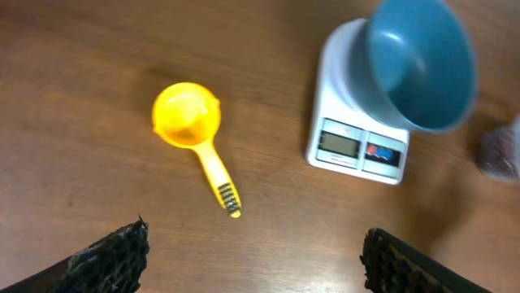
Q1. What distance lies between the yellow scoop and the tips of the gripper (mm)?
A1. The gap is 214 millimeters.

Q2. left or right of the jaws: the white scale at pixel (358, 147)
A2. Right for the white scale.

Q3. The white scale: how far in front of the fingers, along the direction the hand points (mm)?
A3. About 247 millimeters along the axis.

